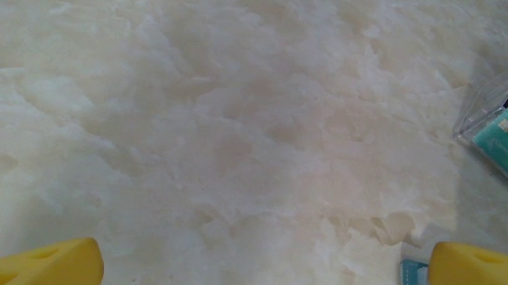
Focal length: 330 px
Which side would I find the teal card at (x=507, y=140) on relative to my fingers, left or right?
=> right
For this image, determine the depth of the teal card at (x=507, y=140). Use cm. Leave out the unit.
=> 30.0
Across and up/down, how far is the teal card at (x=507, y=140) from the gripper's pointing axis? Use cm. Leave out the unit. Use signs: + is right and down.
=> [22.3, 6.3]
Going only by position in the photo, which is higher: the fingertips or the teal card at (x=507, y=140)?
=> the teal card at (x=507, y=140)
